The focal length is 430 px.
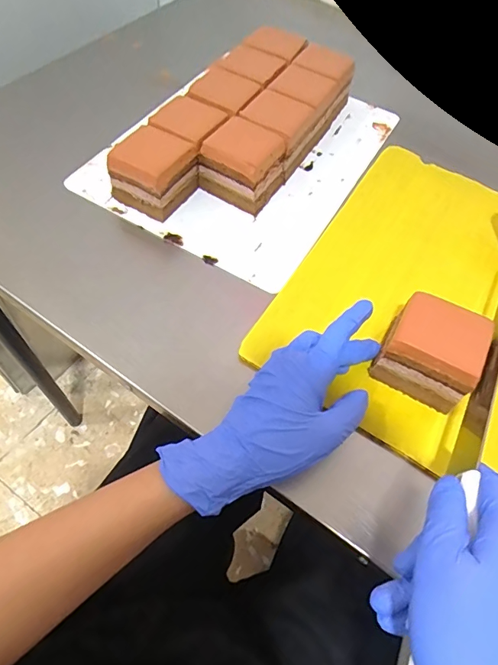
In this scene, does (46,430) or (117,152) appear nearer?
(117,152)

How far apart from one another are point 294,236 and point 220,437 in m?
0.223

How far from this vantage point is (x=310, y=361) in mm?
287

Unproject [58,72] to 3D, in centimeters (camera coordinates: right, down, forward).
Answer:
(-24.2, -32.9, 54.6)

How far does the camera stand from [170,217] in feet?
1.369

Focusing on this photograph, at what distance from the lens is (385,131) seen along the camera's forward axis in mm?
520

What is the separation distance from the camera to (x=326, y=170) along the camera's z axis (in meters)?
0.474

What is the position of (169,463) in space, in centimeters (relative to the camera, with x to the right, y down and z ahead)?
(-4.9, 8.2, 26.8)

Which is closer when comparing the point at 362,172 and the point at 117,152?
the point at 117,152

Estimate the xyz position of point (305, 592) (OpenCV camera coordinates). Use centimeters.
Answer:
(5.2, 24.1, 39.9)

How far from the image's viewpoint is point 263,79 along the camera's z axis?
17.79 inches

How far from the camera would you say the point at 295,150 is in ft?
1.440

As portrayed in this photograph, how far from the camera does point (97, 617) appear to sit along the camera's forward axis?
0.350m

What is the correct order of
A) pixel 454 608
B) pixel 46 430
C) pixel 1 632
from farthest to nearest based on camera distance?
pixel 46 430, pixel 1 632, pixel 454 608

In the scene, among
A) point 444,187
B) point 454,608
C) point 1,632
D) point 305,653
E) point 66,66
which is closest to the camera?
point 454,608

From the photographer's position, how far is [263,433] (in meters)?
0.265

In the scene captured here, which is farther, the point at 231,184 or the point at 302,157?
the point at 302,157

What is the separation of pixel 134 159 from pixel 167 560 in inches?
13.79

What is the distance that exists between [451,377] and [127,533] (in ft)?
0.760

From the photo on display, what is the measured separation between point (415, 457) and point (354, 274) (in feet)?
0.561

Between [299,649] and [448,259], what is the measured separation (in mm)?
377

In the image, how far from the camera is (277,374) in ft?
0.934

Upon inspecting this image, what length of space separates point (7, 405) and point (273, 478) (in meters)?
1.013
